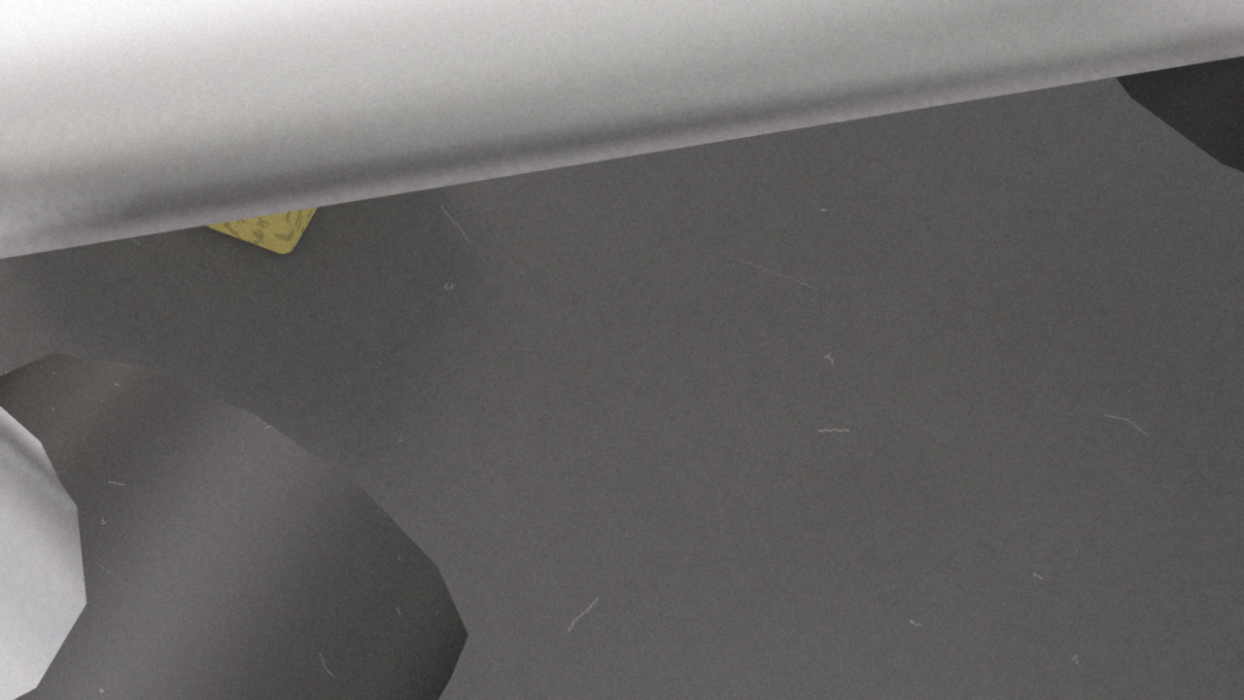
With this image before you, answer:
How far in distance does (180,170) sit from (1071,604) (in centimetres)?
32.5

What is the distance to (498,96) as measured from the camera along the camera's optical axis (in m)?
0.528

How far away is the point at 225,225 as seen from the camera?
0.831 meters

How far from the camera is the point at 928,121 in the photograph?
0.855 metres

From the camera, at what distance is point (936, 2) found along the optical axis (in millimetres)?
544

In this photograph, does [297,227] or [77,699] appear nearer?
[77,699]

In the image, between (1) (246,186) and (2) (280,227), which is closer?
(1) (246,186)

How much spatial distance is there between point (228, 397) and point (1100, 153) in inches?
8.57

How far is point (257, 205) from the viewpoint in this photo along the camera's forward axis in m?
0.533

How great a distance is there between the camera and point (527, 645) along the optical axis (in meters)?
0.779

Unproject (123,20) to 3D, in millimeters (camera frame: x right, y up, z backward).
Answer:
(-71, 47, -503)

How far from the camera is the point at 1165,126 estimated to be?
854 millimetres

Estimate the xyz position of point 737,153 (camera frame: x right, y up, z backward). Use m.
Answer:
(0.028, 0.048, -0.850)

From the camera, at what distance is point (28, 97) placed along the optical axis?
1.646ft

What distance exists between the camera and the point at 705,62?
536 mm

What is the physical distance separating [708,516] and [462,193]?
10.6cm

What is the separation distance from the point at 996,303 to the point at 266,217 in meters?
0.172

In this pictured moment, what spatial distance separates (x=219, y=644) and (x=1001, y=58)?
15.3 centimetres

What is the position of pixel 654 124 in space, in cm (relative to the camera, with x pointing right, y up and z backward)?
(0.5, 3.5, -54.5)

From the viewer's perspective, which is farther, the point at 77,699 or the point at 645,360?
the point at 645,360

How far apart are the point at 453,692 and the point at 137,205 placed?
0.272 metres
